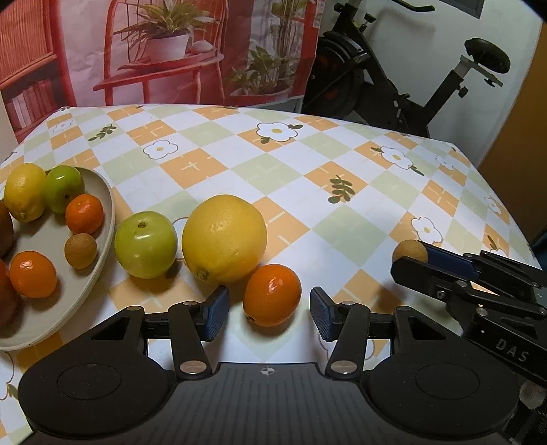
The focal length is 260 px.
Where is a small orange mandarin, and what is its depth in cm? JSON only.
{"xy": [272, 294], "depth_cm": 14.1}
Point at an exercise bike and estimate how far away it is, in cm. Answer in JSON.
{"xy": [391, 87], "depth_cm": 81.2}
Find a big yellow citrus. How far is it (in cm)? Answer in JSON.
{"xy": [224, 237], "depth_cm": 15.0}
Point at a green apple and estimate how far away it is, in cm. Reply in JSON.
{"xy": [145, 243], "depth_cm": 15.2}
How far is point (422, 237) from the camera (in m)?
0.236
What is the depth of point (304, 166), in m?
0.285
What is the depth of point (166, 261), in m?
0.162
